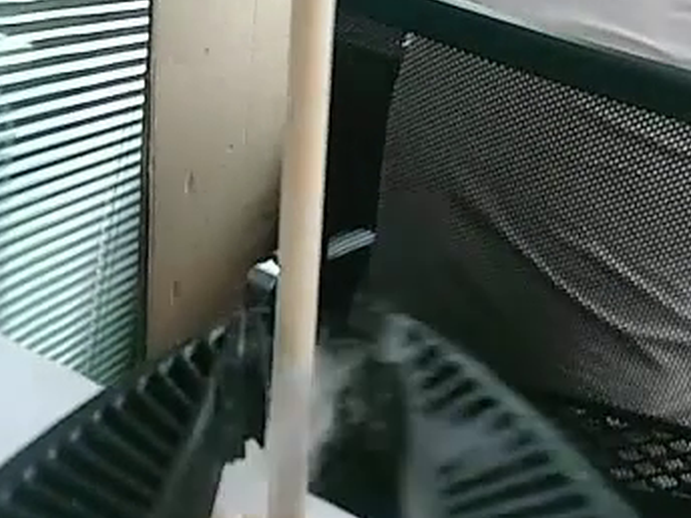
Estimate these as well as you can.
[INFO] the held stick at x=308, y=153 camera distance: 5.0 inches
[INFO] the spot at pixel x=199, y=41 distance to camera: 44.5 inches
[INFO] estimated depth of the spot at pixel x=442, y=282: 31.8 inches
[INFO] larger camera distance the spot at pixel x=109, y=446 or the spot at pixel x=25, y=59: the spot at pixel x=25, y=59
